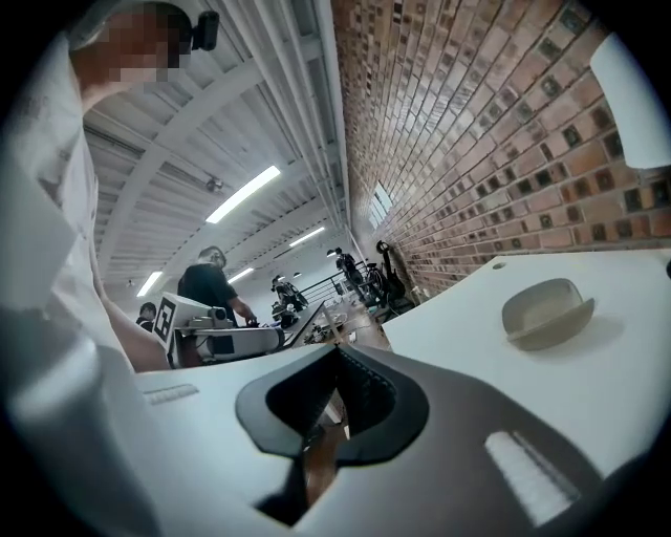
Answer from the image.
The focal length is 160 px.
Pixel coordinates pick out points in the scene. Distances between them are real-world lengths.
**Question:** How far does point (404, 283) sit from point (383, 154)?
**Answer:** 69.0 inches

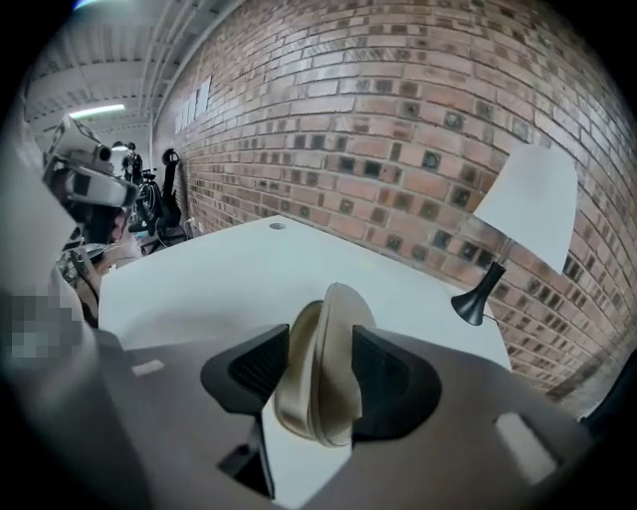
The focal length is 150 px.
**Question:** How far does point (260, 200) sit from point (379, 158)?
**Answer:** 20.1 inches

